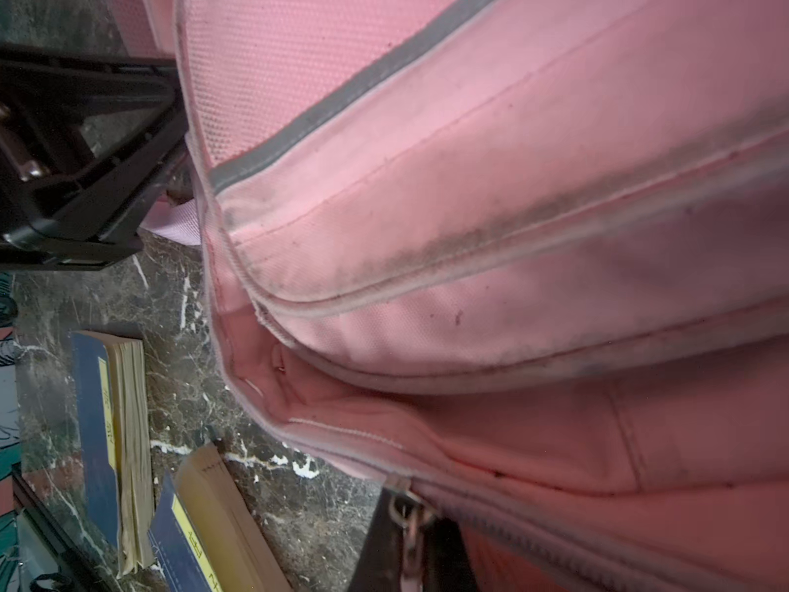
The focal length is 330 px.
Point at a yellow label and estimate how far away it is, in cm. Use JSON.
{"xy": [102, 362], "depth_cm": 28.2}
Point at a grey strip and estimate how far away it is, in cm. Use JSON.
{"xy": [272, 144], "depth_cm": 9.8}
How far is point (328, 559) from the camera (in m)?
0.194
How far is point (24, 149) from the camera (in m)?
0.118
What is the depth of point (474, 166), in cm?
7.7
